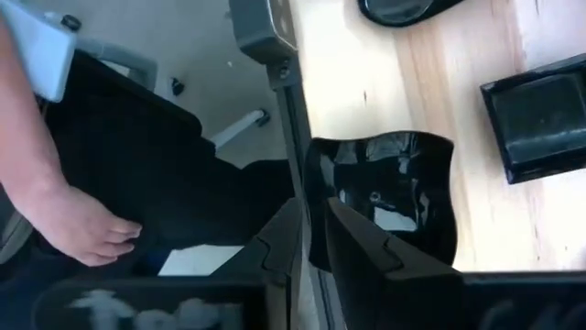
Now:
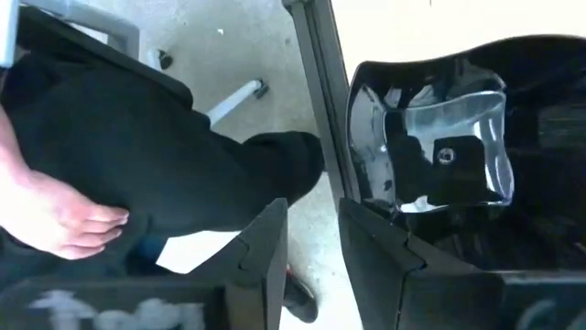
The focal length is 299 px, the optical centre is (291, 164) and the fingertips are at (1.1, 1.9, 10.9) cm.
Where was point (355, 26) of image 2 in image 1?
[317, 107]
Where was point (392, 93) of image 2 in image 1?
[339, 155]
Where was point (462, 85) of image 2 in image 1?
[380, 154]
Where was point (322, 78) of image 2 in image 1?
[295, 136]
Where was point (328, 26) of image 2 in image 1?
[299, 105]
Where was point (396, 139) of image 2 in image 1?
[341, 184]
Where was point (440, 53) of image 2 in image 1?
[363, 135]
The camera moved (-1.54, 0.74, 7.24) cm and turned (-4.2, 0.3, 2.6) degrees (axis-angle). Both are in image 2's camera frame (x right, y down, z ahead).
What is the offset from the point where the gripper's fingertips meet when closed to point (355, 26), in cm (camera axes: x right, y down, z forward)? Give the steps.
Match in image 1: (317, 107)
Lens distortion: small
Corrected for the turn = (317, 107) rotated by (4.2, -0.3, -2.6) degrees = (313, 83)
Shift in y = 83 - 26 = 57 px
Pixels from centre = 83 - 164 = -81 px
Depth = (focal length × move down - pixels from centre × move ahead) / shift = (299 × 0.74 - (-81) × 7.24) / 57 = (221.26 - (-586.44)) / 57 = 807.7 / 57 = 14.2 cm
Right of the camera = (x - centre x) × depth / focal length = (355 - 291) × 14.2 / 299 = 3.0 cm
Down from the camera = (y - centre y) × depth / focal length = (26 - 164) × 14.2 / 299 = -6.6 cm
From the fingertips = (right, down, depth) - fingertips = (3.0, -6.6, 14.2) - (1.1, 1.9, 10.9) = (1.9, -8.5, 3.3) cm
Is that point where the fingertips would close? no
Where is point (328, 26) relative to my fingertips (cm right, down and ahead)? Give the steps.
Match in image 1: (299, 105)
Lens distortion: small
Corrected for the turn = (299, 105) rotated by (4.2, -0.3, -2.6) degrees = (294, 82)
Shift in y = 82 - 26 = 56 px
Pixels from centre = 82 - 164 = -82 px
Depth = (focal length × move down - pixels from centre × move ahead) / shift = (299 × 0.74 - (-82) × 7.24) / 56 = (221.26 - (-593.68)) / 56 = 814.94 / 56 = 14.6 cm
Right of the camera = (x - centre x) × depth / focal length = (328 - 291) × 14.6 / 299 = 1.8 cm
Down from the camera = (y - centre y) × depth / focal length = (26 - 164) × 14.6 / 299 = -6.7 cm
From the fingertips = (right, down, depth) - fingertips = (1.8, -6.7, 14.6) - (1.1, 1.9, 10.9) = (0.7, -8.6, 3.7) cm
Is that point where the fingertips would close? no
